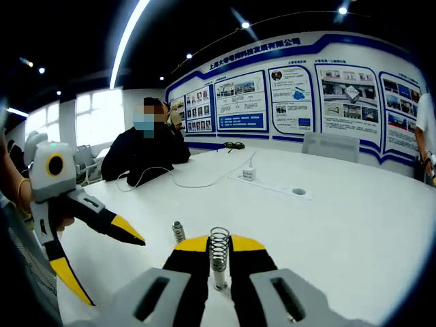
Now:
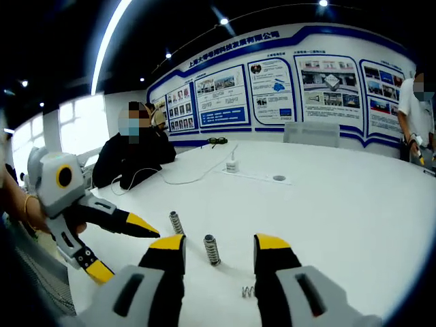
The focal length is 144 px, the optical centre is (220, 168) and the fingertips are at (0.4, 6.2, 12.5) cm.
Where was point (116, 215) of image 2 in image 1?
[103, 215]
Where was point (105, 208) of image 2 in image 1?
[94, 205]
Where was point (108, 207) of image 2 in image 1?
[96, 205]
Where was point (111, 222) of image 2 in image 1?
[96, 221]
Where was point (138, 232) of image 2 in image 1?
[123, 236]
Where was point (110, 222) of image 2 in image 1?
[96, 221]
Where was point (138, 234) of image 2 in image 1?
[123, 238]
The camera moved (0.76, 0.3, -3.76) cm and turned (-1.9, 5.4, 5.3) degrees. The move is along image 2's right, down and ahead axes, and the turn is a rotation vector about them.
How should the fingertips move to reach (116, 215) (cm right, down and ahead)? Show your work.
Match in image 1: (103, 215)
Lens distortion: too large to triangulate
Depth ≈ 14.0 cm
Right of the camera ≈ -13.2 cm
Down from the camera ≈ 6.0 cm
Offset = (right, down, depth) − fingertips = (-13.2, 6.0, 14.0) − (0.4, 6.2, 12.5) = (-13.6, -0.2, 1.5) cm
Between the fingers? no
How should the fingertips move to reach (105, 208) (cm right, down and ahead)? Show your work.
Match in image 1: (94, 205)
Lens distortion: too large to triangulate
Depth ≈ 14.0 cm
Right of the camera ≈ -15.2 cm
Down from the camera ≈ 5.3 cm
Offset = (right, down, depth) − fingertips = (-15.2, 5.3, 14.0) − (0.4, 6.2, 12.5) = (-15.6, -0.9, 1.5) cm
Between the fingers? no
